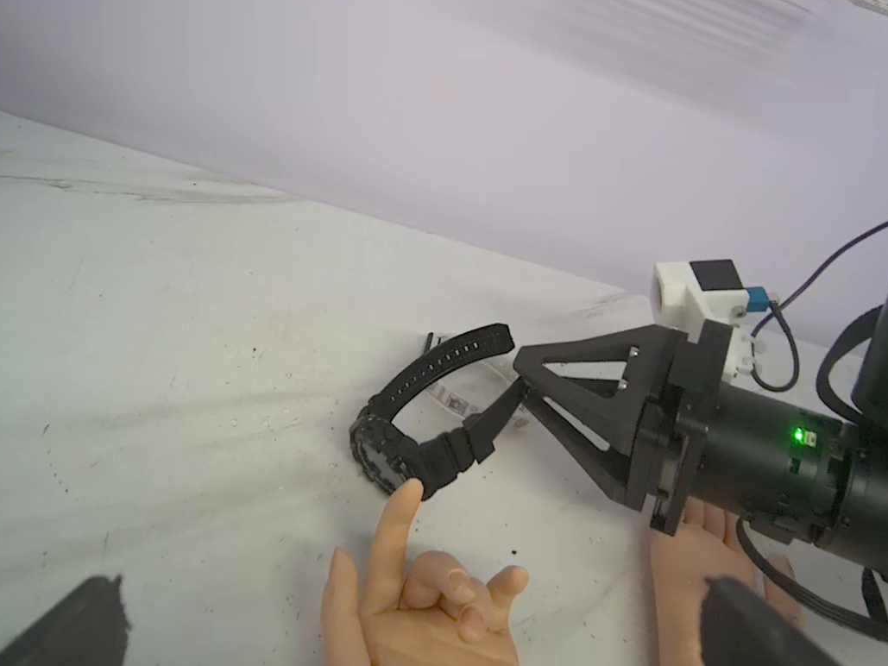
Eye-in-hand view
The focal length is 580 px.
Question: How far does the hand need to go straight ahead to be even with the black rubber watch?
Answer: 195 mm

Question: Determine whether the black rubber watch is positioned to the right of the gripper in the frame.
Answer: no

